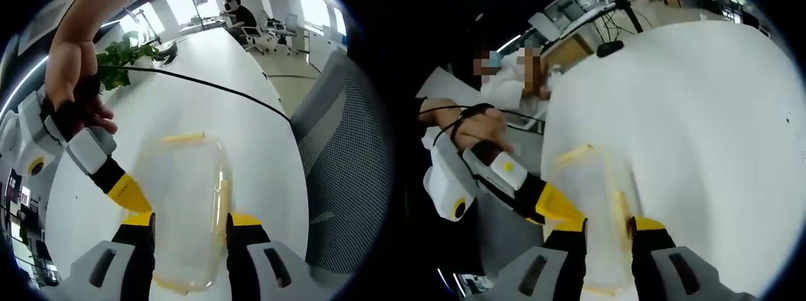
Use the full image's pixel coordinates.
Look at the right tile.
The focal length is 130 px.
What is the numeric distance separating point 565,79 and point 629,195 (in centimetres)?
46.6

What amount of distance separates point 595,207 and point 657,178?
4.29 inches

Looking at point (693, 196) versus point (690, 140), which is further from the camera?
point (690, 140)

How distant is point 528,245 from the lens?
0.743 feet

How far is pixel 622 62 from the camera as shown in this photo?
0.301 m

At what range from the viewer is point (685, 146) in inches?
6.56

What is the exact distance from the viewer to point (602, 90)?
11.52 inches

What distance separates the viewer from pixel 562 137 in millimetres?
309

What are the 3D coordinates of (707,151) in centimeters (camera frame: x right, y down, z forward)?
(14.0, -0.3, 14.8)

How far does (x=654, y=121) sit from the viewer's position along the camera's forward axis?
0.203 meters

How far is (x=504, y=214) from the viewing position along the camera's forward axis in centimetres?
22.4

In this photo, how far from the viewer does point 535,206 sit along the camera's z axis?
0.091 m

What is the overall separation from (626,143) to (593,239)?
0.565ft

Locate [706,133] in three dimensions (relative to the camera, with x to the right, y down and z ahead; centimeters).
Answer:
(14.6, -3.0, 15.5)

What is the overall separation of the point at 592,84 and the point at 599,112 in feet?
0.379

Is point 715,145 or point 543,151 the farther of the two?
point 543,151

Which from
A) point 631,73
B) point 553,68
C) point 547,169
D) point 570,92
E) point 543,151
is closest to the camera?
point 631,73

